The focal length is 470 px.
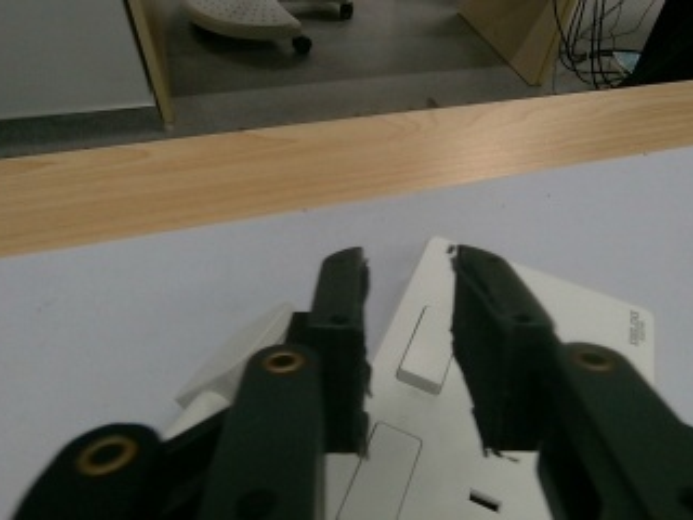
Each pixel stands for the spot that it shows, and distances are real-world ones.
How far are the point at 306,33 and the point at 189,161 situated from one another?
1.644m

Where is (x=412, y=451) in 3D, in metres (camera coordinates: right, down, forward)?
(0.018, 0.052, 0.127)

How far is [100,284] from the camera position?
0.187 meters

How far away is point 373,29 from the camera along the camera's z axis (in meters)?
1.789

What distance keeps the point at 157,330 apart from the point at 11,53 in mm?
1199

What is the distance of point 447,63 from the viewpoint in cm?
165.0

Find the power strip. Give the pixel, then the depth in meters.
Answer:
[577, 315], 0.159 meters

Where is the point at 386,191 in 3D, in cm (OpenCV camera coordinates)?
(2.3, -3.8, 26.4)

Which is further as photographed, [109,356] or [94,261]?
[94,261]

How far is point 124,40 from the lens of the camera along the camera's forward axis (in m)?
1.088

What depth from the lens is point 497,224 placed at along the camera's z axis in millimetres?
222

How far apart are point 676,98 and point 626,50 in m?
1.476

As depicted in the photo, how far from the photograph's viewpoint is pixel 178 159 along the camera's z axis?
272 mm

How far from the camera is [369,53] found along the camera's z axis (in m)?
1.656

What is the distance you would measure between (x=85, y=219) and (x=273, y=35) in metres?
1.486

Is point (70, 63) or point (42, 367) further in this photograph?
point (70, 63)

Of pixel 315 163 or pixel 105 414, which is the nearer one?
pixel 105 414

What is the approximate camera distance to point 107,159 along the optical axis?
26.8 centimetres
